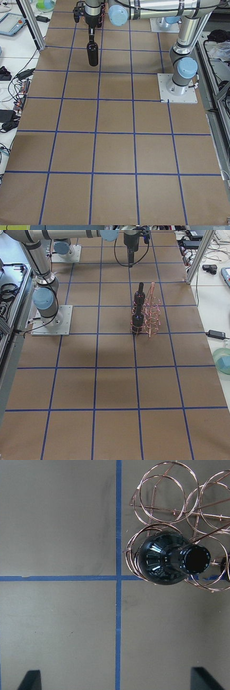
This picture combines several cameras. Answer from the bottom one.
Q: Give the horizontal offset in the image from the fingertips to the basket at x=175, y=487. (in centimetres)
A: Right 13.6 centimetres.
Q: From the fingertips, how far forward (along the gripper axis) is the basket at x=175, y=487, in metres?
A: Roughly 0.329 metres.
